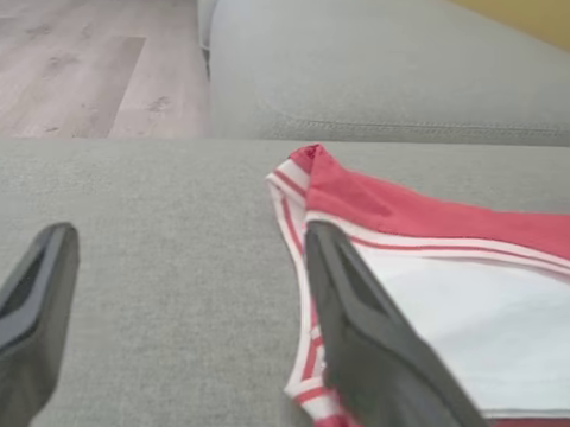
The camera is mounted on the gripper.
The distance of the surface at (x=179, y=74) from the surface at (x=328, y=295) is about 187.3 centimetres.
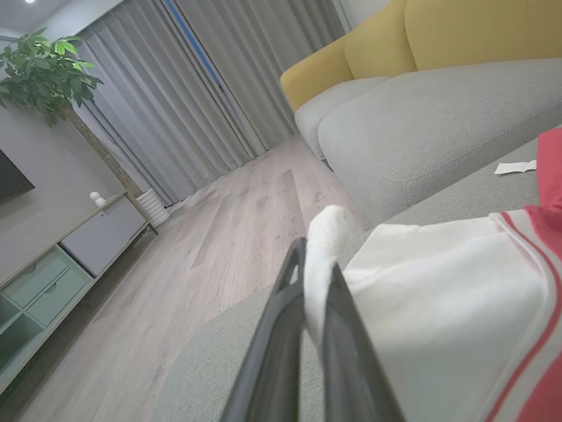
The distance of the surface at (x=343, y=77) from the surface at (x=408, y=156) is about 218.8 centimetres.
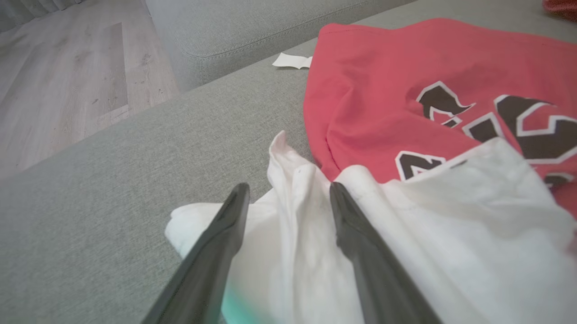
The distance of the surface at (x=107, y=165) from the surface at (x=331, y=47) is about 23.2 centimetres.
